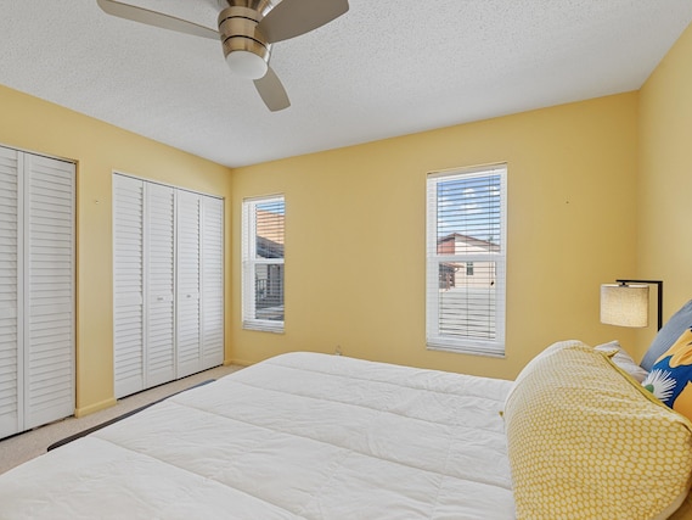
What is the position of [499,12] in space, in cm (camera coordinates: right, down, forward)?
(78, -125, 166)

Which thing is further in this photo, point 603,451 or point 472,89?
point 472,89

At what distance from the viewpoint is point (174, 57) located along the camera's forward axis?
6.64 ft

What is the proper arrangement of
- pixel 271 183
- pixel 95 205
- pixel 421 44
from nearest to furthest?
pixel 421 44, pixel 95 205, pixel 271 183

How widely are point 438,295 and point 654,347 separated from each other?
185 centimetres

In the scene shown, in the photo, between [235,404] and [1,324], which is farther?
[1,324]

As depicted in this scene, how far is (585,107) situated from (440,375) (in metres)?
2.34

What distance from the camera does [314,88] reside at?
238 cm

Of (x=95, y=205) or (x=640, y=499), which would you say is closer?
(x=640, y=499)

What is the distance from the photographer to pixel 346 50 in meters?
1.95

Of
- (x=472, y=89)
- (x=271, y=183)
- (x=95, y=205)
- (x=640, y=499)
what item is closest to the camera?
(x=640, y=499)

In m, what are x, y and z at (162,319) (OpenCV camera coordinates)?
(-1.93, 0.63, 3.47)

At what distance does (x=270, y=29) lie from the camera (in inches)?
57.3

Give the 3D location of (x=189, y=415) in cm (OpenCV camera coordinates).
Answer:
(-65, 65, 137)

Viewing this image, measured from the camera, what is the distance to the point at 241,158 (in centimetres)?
393

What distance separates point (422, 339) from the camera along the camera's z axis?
3.11 metres

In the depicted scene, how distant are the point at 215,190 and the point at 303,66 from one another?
2410 mm

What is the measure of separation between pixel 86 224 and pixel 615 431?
359cm

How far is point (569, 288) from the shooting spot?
2.56 metres

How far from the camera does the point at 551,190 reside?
2620 mm

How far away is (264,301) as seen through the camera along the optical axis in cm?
421

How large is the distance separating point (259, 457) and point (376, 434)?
1.38ft

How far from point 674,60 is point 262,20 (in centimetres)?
233
